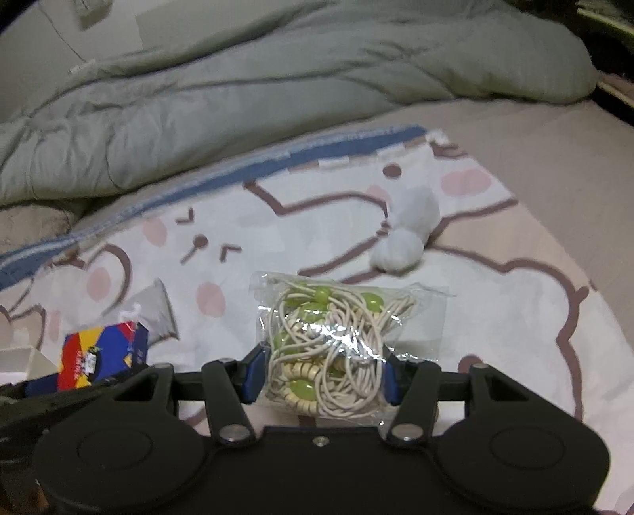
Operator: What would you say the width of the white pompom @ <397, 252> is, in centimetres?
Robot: 4.3 cm
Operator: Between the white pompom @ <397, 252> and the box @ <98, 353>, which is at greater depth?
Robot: the white pompom
